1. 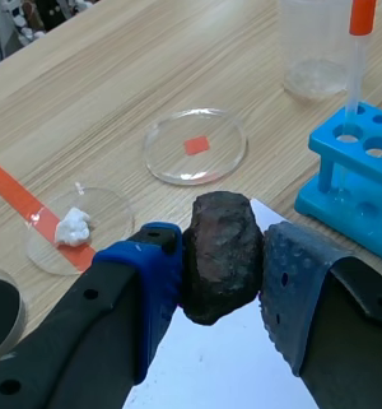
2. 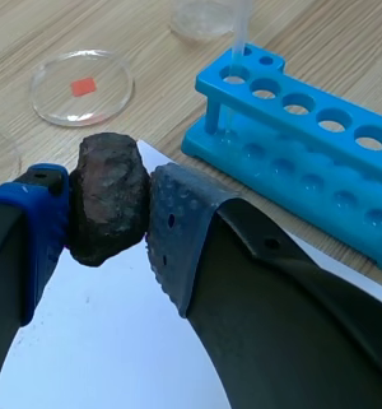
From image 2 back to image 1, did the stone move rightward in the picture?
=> Yes
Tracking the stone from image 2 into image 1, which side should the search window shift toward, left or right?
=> Right
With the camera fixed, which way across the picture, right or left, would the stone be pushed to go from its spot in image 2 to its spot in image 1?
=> Right
